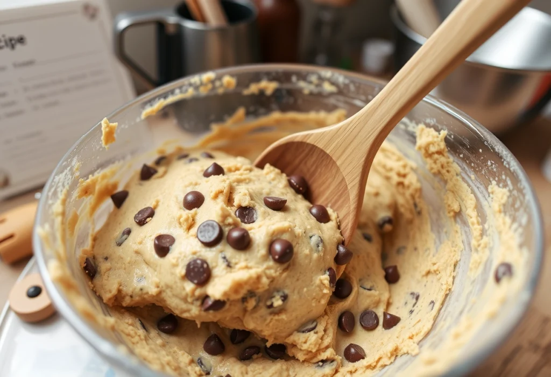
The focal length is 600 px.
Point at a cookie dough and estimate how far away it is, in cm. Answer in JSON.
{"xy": [218, 245], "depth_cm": 28.5}
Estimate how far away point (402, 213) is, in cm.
35.4
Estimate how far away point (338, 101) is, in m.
0.373
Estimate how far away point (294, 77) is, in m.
0.371
